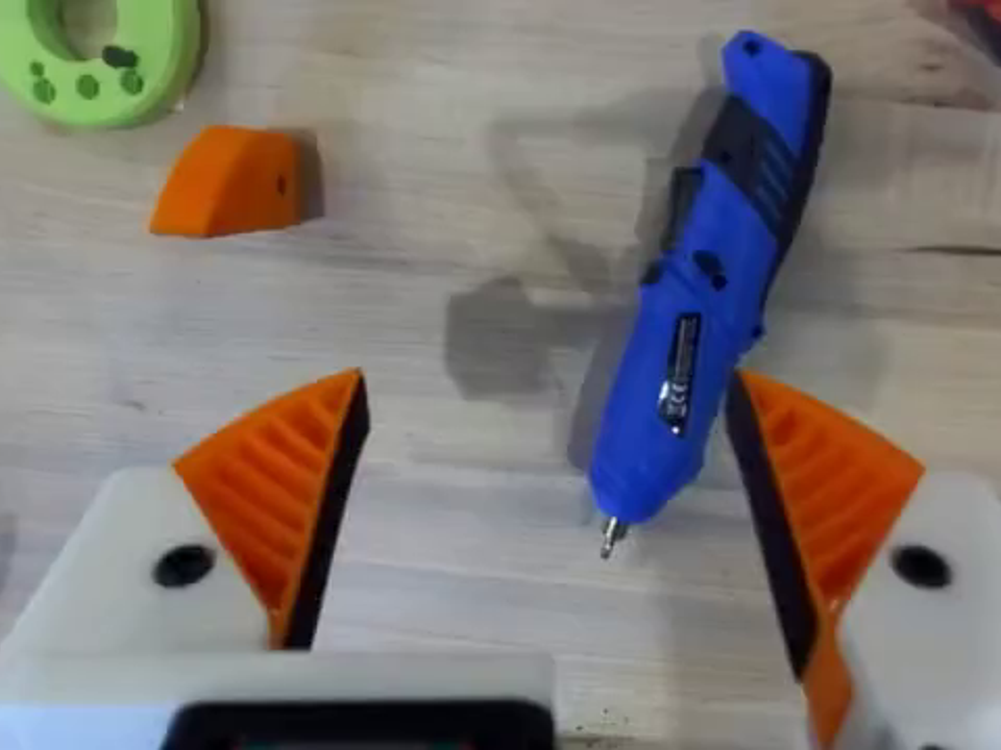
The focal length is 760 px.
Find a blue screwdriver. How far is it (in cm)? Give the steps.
Location: (739, 190)
Edges: (623, 537), (786, 49)
Size in pixels = sqrt((786 - 623)**2 + (537 - 49)**2) = 515 px
Physical size ~ 21.2 cm
Depth = focal length * physical size / size in pixels = 760 * 21.2 / 515 = 31.3 cm
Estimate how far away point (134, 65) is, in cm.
30.8
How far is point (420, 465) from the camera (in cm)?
36.6
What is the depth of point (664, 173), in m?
0.330
